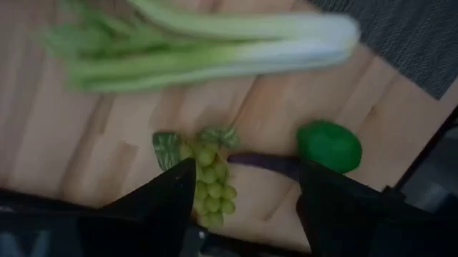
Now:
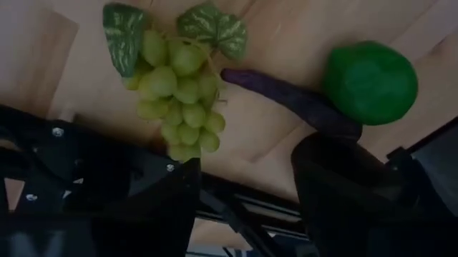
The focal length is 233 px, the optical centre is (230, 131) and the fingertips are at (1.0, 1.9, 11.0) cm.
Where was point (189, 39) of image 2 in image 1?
[204, 142]
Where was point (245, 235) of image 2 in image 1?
out of view
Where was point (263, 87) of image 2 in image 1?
[257, 161]
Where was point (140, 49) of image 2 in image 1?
[178, 157]
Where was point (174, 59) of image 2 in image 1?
[198, 157]
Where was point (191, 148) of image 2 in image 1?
[215, 214]
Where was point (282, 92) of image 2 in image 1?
[272, 162]
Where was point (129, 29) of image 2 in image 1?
[169, 146]
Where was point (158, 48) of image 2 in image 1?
[188, 154]
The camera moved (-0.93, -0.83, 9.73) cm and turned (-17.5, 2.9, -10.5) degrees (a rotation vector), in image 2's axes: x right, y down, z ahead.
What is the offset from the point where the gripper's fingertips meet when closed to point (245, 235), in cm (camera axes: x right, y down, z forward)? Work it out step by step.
Same point in image 1: out of view, so can't triangulate
Estimated depth ≈ 30.2 cm
Right of the camera ≈ 2.0 cm
Down from the camera ≈ 13.7 cm
Offset = (right, down, depth) − fingertips = (2.0, 13.7, 30.2) − (1.0, 1.9, 11.0) = (1.0, 11.8, 19.2) cm
Between the fingers? no
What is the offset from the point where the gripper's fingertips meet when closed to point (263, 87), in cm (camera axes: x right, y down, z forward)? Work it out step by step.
Same point in image 1: (257, 161)
Lens distortion: small, but the parallax is too slight for a reliable depth
Estimated depth ≈ 22.0 cm
Right of the camera = (x − centre x) × depth ÷ focal length = (263 − 230) × 22.0 ÷ 233 = 3.1 cm
Down from the camera = (y − centre y) × depth ÷ focal length = (87 − 131) × 22.0 ÷ 233 = -4.2 cm
Offset = (right, down, depth) − fingertips = (3.1, -4.2, 22.0) − (1.0, 1.9, 11.0) = (2.1, -6.1, 11.0) cm
Between the fingers? no
